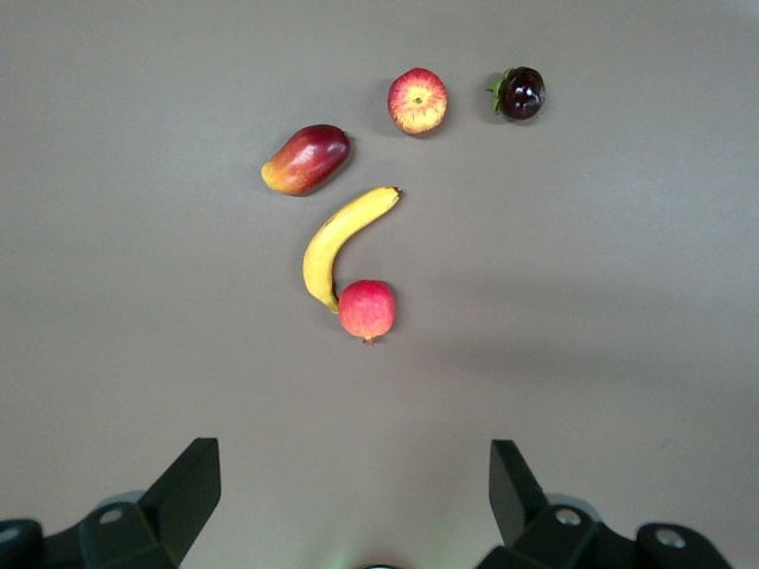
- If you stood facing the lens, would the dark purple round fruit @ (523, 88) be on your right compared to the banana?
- no
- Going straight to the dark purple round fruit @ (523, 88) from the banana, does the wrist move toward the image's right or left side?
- right
